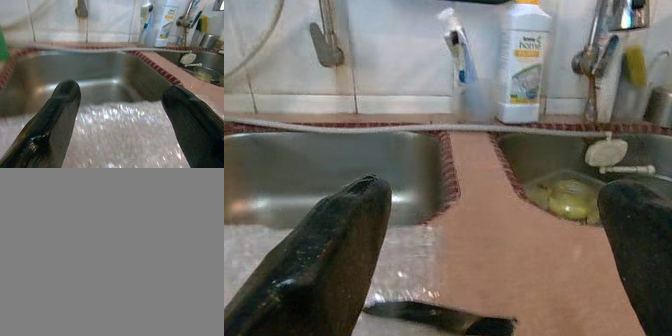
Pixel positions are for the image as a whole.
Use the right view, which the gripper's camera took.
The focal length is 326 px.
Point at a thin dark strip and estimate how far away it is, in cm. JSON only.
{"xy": [441, 319], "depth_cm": 19.3}
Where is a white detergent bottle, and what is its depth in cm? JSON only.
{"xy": [523, 55], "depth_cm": 54.9}
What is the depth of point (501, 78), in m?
0.583
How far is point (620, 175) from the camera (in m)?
0.618
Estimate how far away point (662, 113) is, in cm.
62.8
